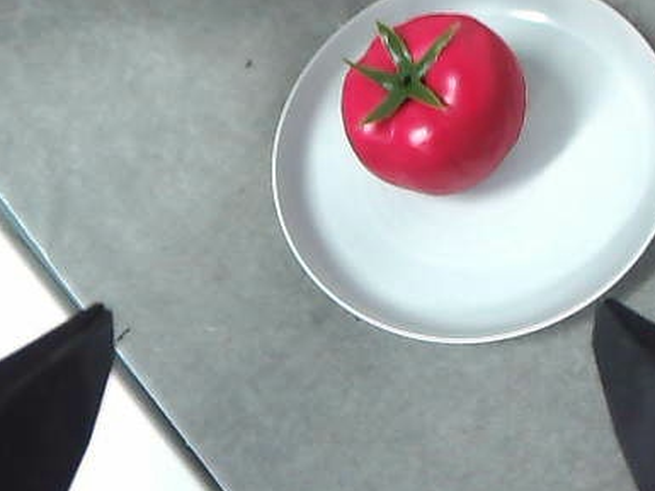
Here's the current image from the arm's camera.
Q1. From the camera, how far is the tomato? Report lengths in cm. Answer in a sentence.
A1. Along the camera's viewing axis, the tomato is 31 centimetres out.

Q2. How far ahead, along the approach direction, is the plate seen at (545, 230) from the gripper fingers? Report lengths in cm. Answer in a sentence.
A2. The approach-axis offset between the TCP and the plate is 20 centimetres.

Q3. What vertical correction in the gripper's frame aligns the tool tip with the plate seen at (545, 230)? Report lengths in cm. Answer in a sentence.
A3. The up/down offset of the plate seen at (545, 230) from the tool axis, in the tool frame, is 9 centimetres down.

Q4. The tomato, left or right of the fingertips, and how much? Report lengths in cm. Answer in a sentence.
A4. Lining my fingers up with the tomato takes a sideways move of 3 centimetres to the right.

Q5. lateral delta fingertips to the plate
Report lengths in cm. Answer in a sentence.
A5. Seen from the wrist camera, the plate is offset from the fingertips by 8 centimetres to the right.

